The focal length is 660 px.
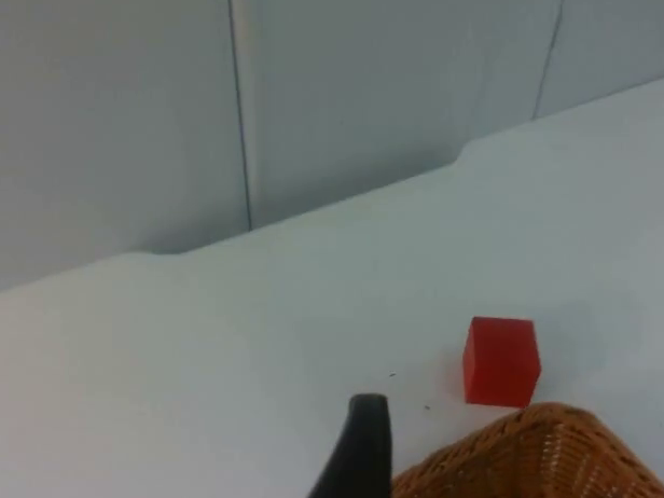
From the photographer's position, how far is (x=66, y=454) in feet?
1.60

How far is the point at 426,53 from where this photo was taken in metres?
0.70

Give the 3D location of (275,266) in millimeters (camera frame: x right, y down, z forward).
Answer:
(-56, 18, 651)

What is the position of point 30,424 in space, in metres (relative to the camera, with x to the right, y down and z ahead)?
(-0.229, 0.134, 0.510)

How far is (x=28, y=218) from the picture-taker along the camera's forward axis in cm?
58.1

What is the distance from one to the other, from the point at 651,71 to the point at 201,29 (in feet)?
2.27

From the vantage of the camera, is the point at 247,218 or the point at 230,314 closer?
the point at 230,314

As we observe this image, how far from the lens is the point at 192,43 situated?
0.56 m

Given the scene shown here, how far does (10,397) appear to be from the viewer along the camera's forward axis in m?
0.53

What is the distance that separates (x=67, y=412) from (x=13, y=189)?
0.623 feet

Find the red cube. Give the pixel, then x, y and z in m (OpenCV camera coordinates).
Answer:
[501, 360], at (0.127, 0.084, 0.494)

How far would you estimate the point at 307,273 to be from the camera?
0.64m

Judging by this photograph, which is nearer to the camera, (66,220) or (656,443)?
(656,443)

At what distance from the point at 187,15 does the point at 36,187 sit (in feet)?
0.63

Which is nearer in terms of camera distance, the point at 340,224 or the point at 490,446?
the point at 490,446

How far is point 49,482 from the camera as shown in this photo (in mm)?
472

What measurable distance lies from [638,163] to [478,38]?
0.833 ft

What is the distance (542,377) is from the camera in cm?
54.5
